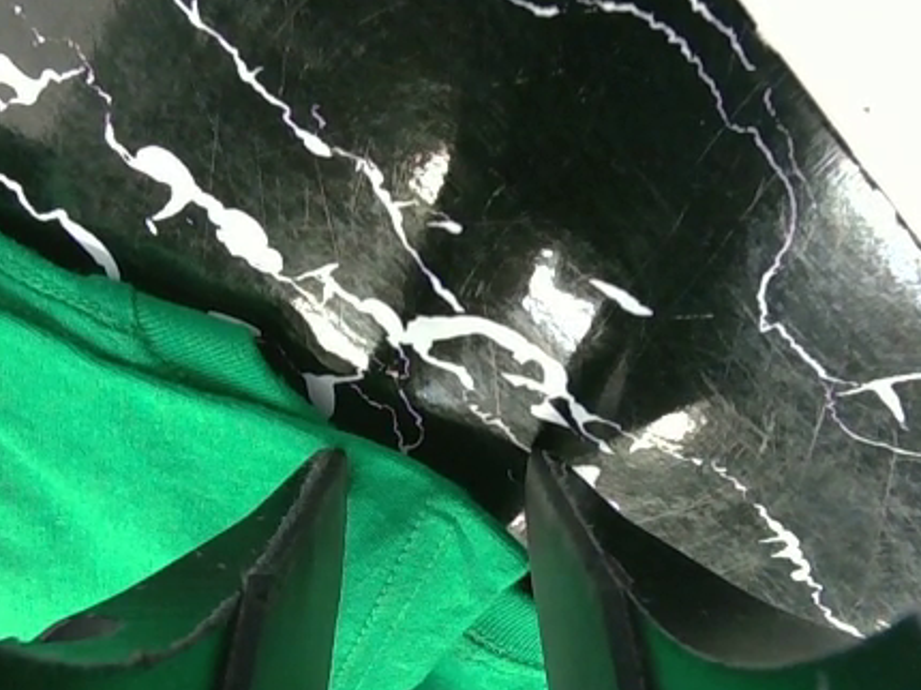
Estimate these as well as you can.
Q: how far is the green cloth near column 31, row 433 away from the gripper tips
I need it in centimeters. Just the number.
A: 7.6
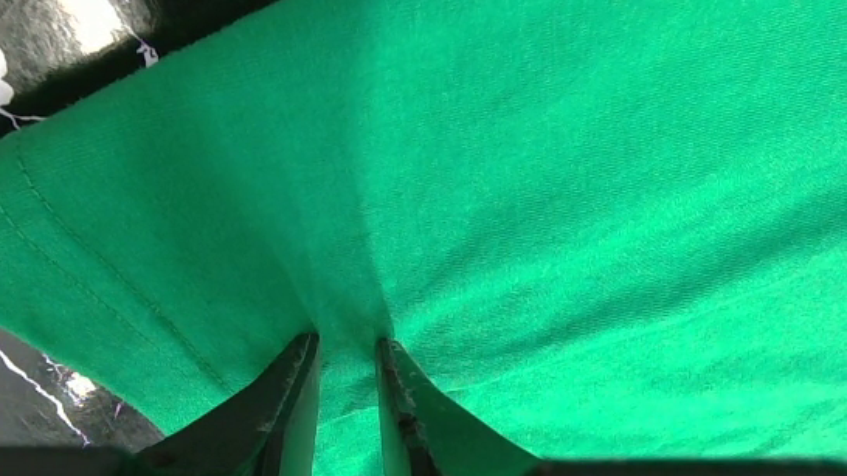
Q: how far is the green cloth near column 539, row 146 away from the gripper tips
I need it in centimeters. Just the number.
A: 6.6
